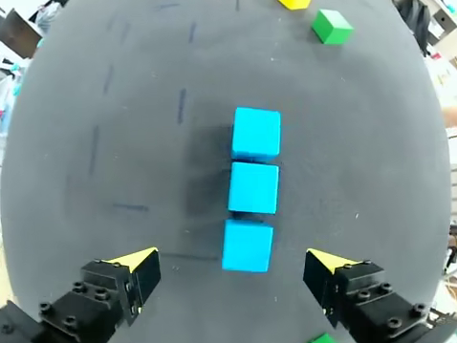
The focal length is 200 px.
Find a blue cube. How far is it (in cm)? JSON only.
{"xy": [248, 240], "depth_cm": 12.1}
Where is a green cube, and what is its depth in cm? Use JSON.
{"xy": [333, 30], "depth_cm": 14.2}
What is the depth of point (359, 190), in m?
0.155
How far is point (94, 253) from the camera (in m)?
0.143
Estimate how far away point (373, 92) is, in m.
0.165
